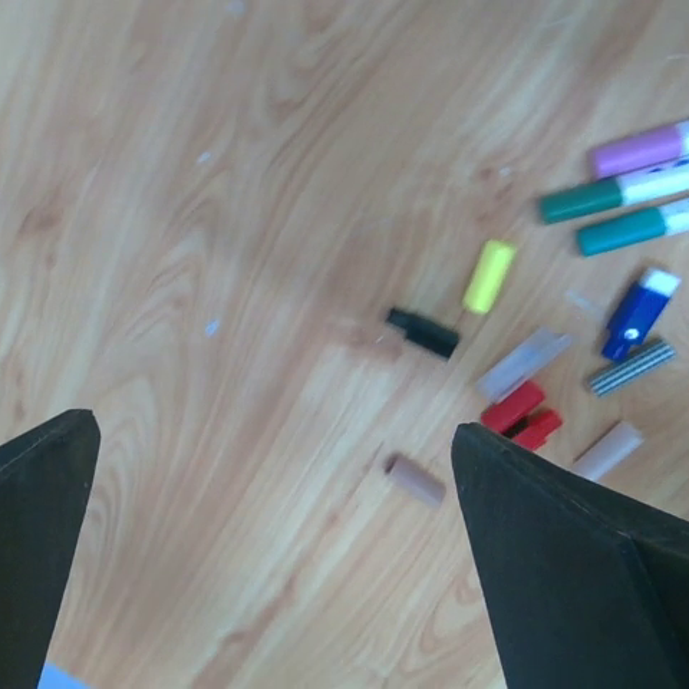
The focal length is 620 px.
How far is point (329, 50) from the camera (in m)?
0.262
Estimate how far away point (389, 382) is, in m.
0.304
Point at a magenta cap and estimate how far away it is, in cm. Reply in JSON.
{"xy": [653, 147], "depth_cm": 23.7}
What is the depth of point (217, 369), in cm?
32.4
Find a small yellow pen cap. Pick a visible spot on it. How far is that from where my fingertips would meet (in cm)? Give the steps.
Where the fingertips would meet: at (270, 428), depth ≈ 14.9 cm
Small yellow pen cap: at (497, 257), depth ≈ 26.5 cm
Forward = object depth − fingertip depth = 26.5 − 14.9 = 11.6 cm
Right of the fingertips ≈ 9.7 cm
Down from the fingertips ≈ -5.8 cm
Total distance = √(forward² + right² + down²) = √(11.6² + 9.7² + (-5.8)²) = 16.2 cm
